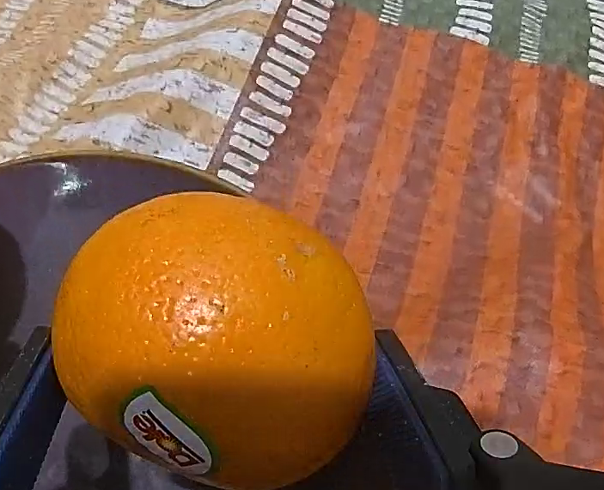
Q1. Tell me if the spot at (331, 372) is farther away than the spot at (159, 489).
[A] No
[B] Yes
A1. A

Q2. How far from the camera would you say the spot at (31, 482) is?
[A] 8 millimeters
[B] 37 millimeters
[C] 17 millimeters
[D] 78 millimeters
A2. D

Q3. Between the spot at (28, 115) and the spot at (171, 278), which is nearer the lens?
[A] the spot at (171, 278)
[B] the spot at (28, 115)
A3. A

